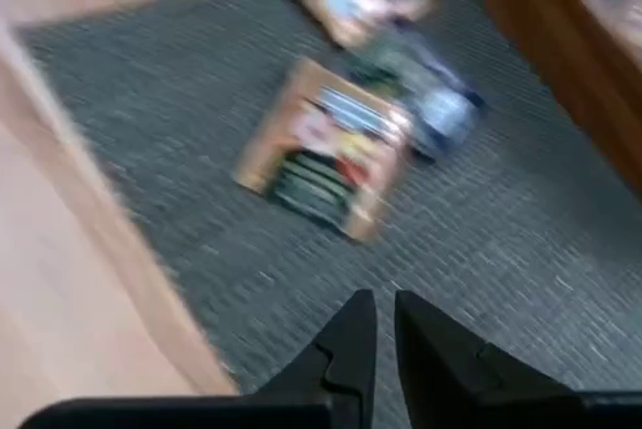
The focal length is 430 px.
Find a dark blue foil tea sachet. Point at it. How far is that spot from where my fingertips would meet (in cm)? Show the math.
Where the fingertips would meet: at (390, 306), depth ≈ 10.9 cm
Dark blue foil tea sachet: at (396, 66), depth ≈ 23.7 cm
Ahead = object depth − fingertip depth = 23.7 − 10.9 = 12.8 cm
Right of the fingertips ≈ 1.6 cm
Down from the fingertips ≈ -11.2 cm
Straight-line distance = √(ahead² + right² + down²) = √(12.8² + 1.6² + (-11.2)²) = 17.1 cm
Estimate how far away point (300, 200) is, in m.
0.190
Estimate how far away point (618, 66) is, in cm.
23.3
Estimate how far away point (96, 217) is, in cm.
16.2
